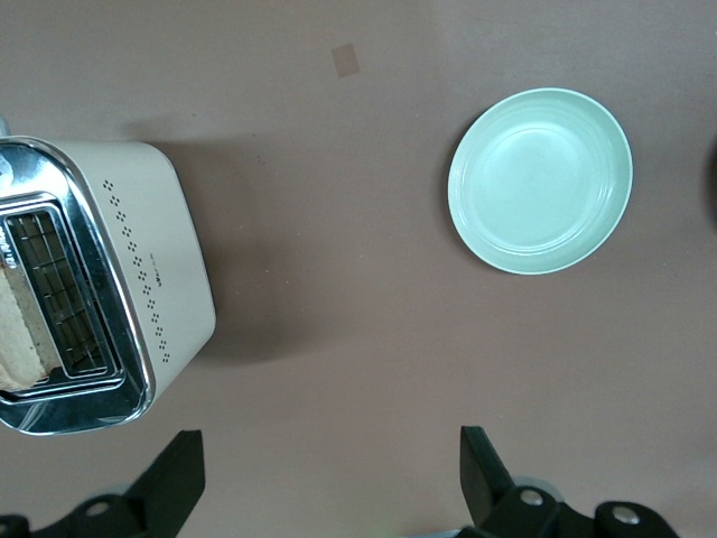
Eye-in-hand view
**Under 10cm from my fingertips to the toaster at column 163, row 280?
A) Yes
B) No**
B) No

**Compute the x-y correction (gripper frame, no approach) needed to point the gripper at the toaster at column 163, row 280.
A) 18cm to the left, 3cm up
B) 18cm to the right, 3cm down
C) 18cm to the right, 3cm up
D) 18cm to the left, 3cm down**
A) 18cm to the left, 3cm up

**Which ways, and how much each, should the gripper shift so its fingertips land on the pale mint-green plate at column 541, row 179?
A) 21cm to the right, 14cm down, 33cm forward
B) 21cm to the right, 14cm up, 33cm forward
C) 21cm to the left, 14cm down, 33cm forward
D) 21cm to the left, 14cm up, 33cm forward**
B) 21cm to the right, 14cm up, 33cm forward

